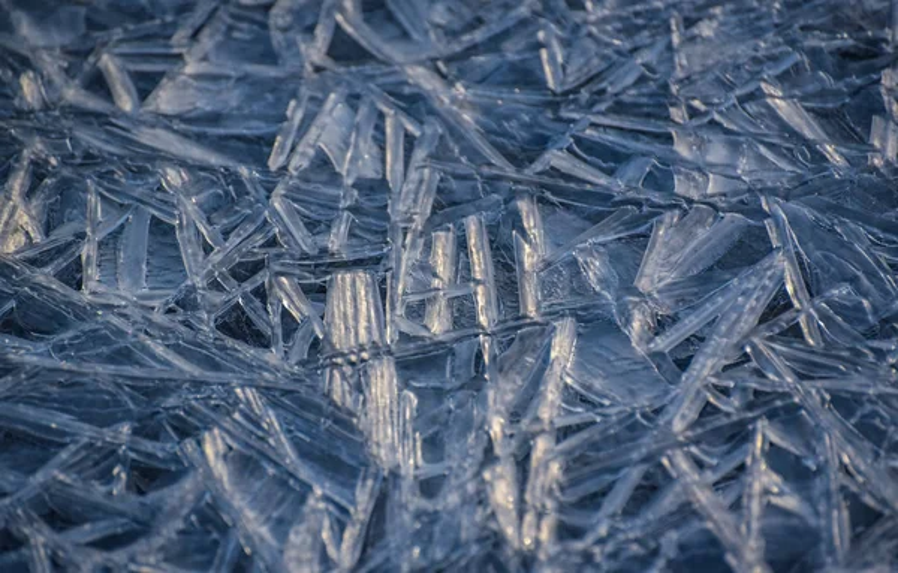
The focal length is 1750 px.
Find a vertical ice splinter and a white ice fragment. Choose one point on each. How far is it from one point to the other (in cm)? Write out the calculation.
Vertical ice splinter: at (545, 445), depth ≈ 77.7 cm
White ice fragment: at (118, 83), depth ≈ 91.5 cm
Difference in the image plane ≈ 27.9 cm
Depth difference = 91.5 − 77.7 = 13.8 cm
Straight-line distance = √(difference in the image plane² + depth difference²) = √(27.9² + 13.8²) = 31.1 cm
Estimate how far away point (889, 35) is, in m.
0.897
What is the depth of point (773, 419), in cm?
78.3
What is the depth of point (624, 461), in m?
0.770
